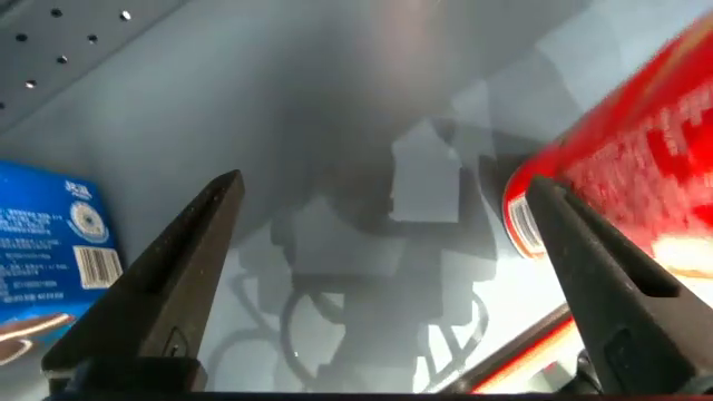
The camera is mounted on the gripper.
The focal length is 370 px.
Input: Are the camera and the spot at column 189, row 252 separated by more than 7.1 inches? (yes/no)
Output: No
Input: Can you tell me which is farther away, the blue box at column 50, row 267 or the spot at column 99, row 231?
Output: the spot at column 99, row 231
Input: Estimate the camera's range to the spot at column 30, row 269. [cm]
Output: The camera is 16.2 centimeters from the spot at column 30, row 269.
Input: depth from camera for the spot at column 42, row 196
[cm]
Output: Approximately 18.5 centimeters.
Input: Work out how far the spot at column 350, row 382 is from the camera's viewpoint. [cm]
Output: I'd estimate 18.3 centimeters.
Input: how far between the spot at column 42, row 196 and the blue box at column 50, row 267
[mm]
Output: Somewhere around 41 millimeters.
